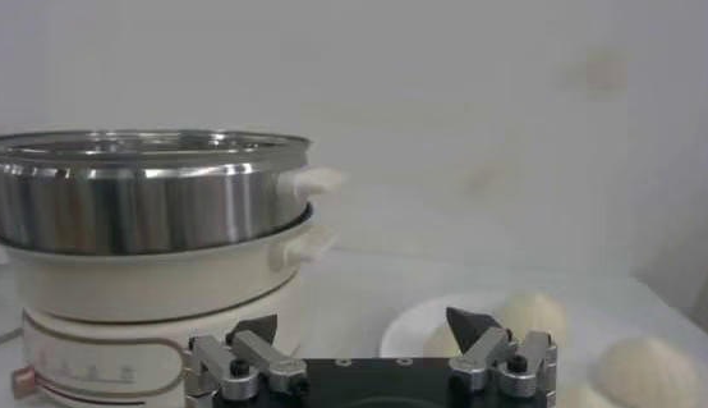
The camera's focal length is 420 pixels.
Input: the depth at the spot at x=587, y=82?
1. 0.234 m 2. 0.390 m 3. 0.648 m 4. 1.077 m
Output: 3
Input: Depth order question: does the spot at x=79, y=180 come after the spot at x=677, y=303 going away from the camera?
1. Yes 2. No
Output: 2
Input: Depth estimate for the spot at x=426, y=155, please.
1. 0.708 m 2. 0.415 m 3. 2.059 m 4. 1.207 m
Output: 1
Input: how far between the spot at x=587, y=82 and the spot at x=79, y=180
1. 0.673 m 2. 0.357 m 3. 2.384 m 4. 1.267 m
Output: 1
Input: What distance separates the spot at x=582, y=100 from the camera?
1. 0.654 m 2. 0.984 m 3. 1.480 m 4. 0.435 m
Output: 1
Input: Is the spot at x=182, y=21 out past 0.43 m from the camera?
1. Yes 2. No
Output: 1
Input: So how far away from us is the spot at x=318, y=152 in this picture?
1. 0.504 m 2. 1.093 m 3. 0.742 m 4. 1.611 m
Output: 3
